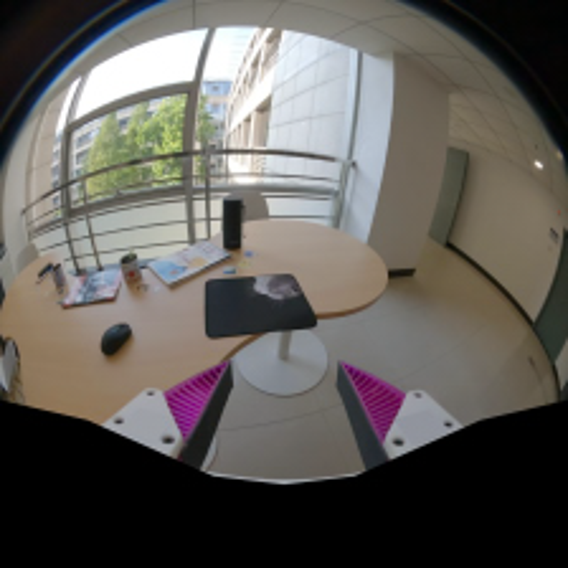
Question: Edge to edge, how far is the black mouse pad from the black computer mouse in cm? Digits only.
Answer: 21.1

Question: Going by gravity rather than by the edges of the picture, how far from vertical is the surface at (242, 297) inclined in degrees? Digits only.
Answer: 89

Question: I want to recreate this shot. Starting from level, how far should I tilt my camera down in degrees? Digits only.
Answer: 35

